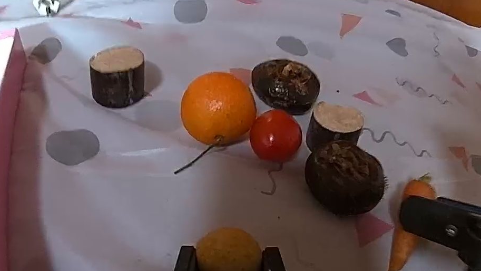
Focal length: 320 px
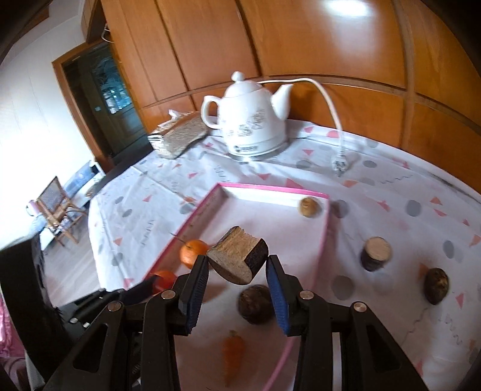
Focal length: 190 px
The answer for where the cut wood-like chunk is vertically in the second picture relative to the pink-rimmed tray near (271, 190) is down.
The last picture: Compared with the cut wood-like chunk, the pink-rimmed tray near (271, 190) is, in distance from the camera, farther.
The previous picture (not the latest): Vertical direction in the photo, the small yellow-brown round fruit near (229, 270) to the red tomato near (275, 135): up.
